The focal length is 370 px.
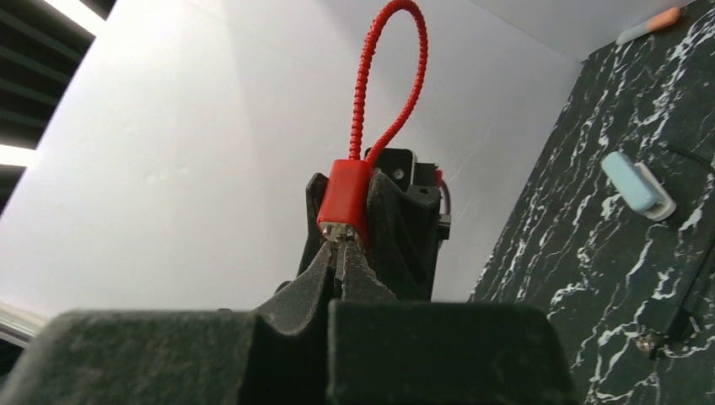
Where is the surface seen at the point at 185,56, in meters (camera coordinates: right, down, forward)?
(-0.359, -0.311, 0.757)

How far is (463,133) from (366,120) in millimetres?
218

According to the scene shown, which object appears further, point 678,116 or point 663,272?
point 678,116

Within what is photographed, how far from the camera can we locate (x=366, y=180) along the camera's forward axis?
0.152 metres

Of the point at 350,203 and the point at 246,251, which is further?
the point at 246,251

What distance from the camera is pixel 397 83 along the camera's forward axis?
0.794 m

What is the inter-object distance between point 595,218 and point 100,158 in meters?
0.917

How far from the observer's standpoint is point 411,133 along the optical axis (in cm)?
80.1

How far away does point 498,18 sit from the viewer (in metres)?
0.809

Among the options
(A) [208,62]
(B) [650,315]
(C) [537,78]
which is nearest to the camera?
(B) [650,315]

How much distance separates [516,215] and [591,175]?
18.8cm

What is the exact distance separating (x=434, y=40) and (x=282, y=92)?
350mm

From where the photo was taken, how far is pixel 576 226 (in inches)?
22.21

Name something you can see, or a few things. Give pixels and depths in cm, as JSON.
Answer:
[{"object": "key", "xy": [340, 230], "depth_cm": 14.7}]

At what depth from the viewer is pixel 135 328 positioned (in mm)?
32

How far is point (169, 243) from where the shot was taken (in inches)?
30.24

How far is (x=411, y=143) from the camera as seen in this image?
80.2cm

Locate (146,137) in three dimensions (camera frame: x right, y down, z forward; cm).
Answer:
(-44.2, -14.4, 75.7)
